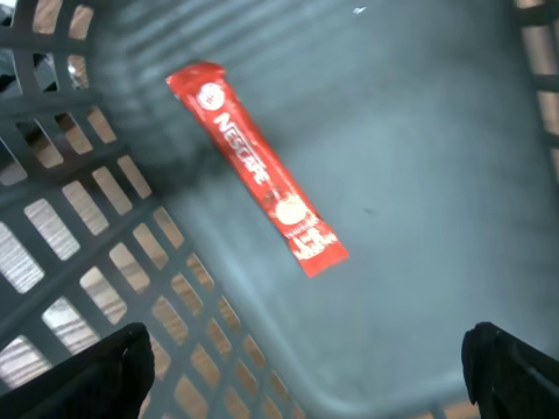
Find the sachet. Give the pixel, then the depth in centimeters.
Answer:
(256, 167), 24.1 centimeters

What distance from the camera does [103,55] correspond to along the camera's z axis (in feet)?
0.726

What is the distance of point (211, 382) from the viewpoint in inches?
8.25

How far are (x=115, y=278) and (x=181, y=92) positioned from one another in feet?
0.373

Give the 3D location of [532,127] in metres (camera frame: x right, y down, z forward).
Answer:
(0.154, -0.050, 0.216)

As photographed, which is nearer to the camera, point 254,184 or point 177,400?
point 177,400

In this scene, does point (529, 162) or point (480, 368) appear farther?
point (529, 162)

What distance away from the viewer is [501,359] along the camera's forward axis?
7.8 cm

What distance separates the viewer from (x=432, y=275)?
265mm

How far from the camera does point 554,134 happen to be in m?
0.209

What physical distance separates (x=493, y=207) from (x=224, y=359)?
0.197 metres

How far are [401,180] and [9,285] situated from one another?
20.6 centimetres

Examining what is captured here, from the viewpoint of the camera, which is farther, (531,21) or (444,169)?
(444,169)

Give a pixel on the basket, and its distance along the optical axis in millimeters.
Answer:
[34, 233], 155 millimeters

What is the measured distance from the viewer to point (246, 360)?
246 mm

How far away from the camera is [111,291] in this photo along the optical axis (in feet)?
0.603

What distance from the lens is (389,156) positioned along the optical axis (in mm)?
237

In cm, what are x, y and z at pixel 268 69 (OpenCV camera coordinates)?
(-0.6, -8.4, 22.7)

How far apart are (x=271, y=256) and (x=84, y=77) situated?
0.156 metres
